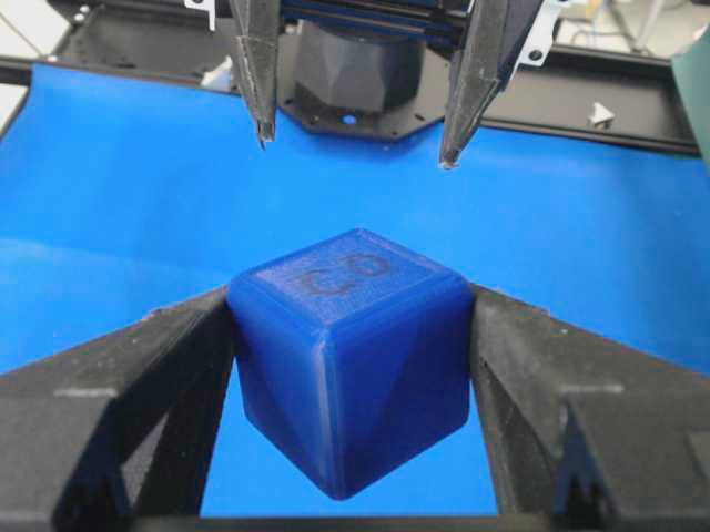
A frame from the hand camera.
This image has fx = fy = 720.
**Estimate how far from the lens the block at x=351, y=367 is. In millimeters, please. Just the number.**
114

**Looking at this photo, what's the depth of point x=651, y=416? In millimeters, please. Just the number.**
83

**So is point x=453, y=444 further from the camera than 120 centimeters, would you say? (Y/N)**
N

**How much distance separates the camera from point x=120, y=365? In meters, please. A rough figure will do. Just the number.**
0.10

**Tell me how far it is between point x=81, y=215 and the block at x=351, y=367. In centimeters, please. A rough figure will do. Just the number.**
51

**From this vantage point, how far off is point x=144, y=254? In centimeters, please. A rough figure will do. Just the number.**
56

